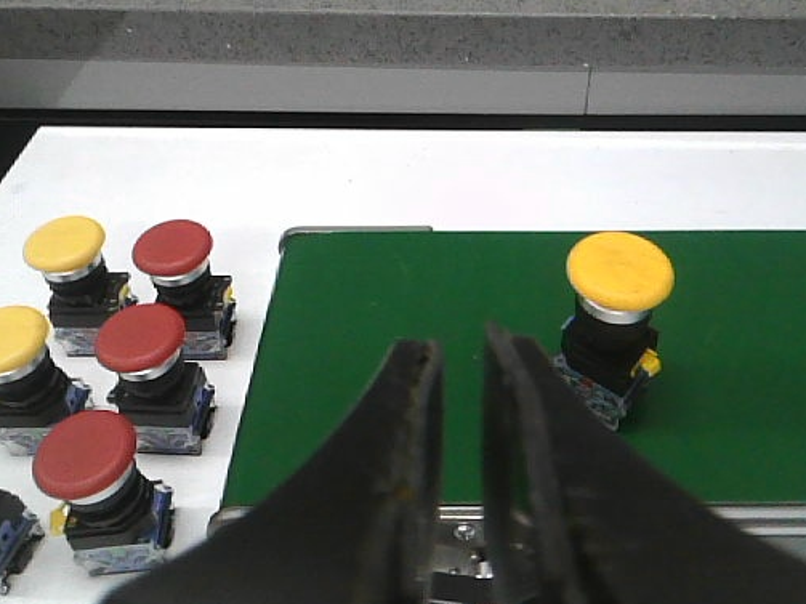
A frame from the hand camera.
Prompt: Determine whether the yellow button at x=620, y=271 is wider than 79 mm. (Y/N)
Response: N

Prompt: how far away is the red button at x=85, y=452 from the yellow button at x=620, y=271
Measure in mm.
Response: roughly 217 mm

